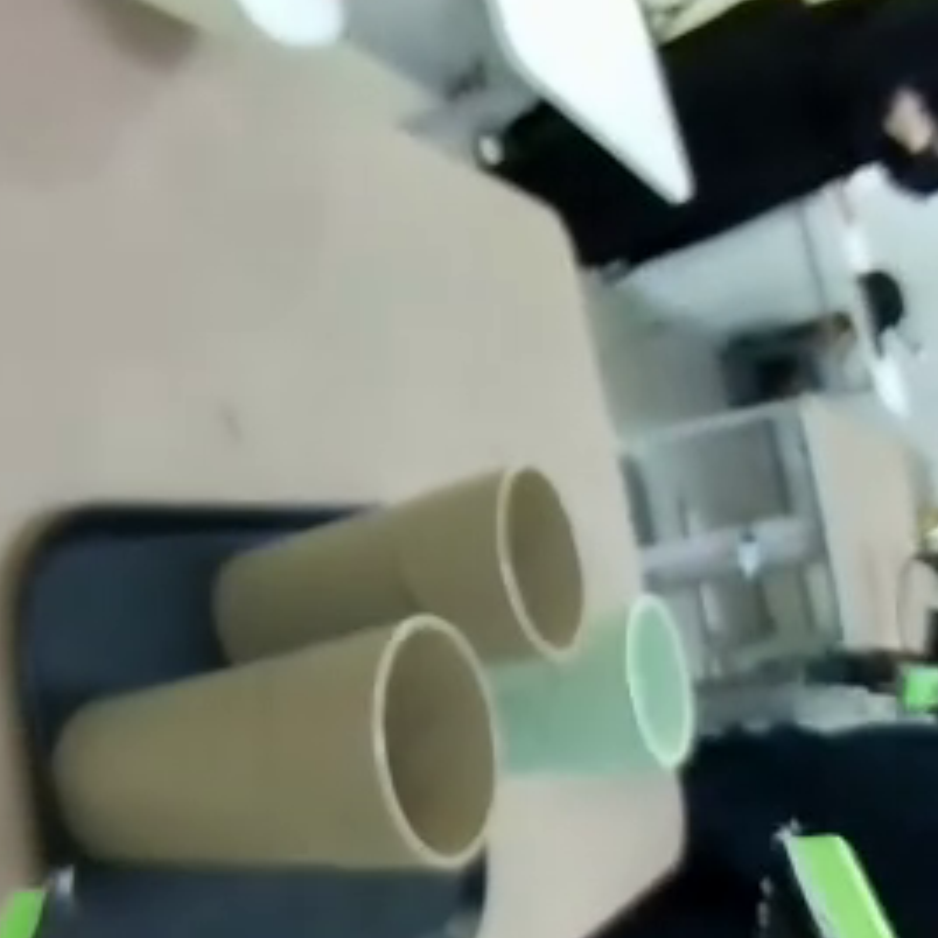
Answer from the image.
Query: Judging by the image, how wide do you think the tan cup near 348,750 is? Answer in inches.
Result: Approximately 2.9 inches
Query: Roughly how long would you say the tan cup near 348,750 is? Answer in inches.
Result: Approximately 6.6 inches
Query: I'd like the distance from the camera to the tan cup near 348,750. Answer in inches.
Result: Approximately 15.9 inches
